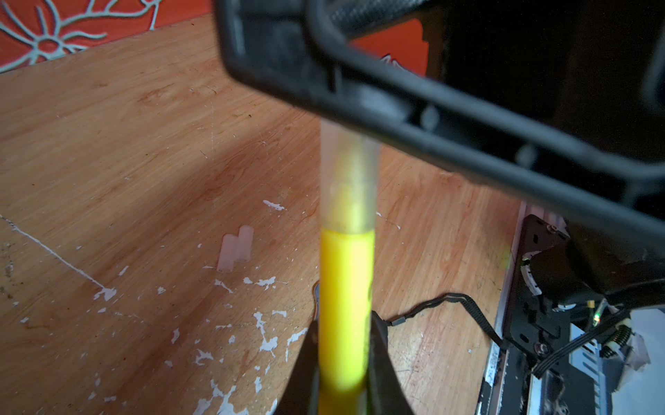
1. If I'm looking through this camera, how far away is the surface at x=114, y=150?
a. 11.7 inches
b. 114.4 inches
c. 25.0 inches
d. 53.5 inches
a
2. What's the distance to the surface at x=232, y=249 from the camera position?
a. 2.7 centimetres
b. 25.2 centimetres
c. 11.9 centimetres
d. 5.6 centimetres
b
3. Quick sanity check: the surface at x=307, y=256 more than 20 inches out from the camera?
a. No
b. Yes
a
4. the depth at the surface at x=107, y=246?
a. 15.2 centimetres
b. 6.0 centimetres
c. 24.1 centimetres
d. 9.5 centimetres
c
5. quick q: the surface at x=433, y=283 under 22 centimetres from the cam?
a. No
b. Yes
a
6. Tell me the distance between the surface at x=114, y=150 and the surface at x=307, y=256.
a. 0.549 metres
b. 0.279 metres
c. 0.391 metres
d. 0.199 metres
b
